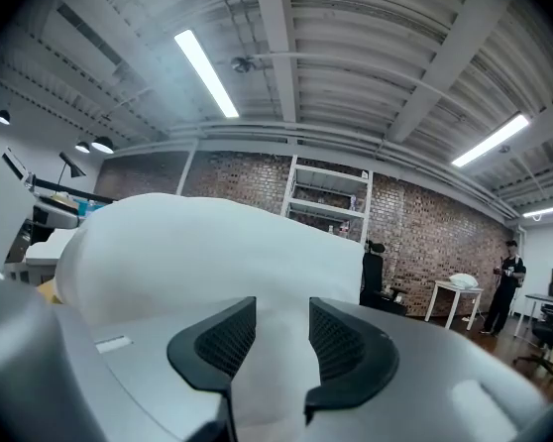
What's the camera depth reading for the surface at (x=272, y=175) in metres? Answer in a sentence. I'd estimate 2.48 meters.
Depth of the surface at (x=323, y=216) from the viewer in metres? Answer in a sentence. That's 2.19 meters.
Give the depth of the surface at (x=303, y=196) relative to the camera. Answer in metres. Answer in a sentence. It's roughly 2.33 meters from the lens.
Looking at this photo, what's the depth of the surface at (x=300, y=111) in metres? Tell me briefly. 2.10 meters from the camera.
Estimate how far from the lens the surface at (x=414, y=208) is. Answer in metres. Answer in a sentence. Its depth is about 2.00 meters.
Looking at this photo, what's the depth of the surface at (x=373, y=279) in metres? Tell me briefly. Roughly 1.60 meters from the viewpoint.
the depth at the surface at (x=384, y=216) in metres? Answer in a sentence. The depth is 2.09 meters.
